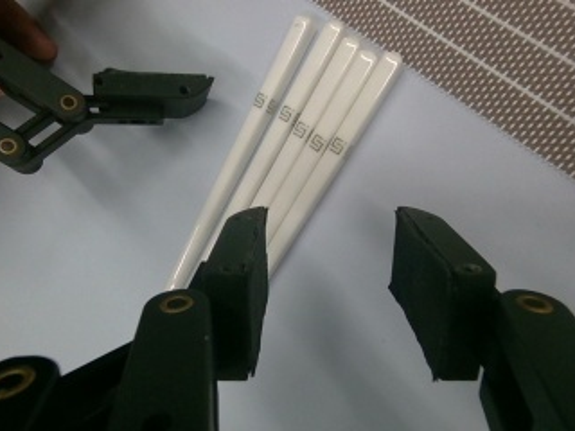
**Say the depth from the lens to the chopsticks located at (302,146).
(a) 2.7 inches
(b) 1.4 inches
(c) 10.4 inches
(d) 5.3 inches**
d

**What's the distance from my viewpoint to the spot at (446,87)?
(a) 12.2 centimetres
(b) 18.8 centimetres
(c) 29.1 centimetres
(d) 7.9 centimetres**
a

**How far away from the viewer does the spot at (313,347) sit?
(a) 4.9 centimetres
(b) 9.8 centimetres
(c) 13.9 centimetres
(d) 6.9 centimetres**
c

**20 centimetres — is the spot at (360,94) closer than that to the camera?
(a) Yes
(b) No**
a

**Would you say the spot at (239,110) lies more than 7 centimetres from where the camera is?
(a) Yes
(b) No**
a

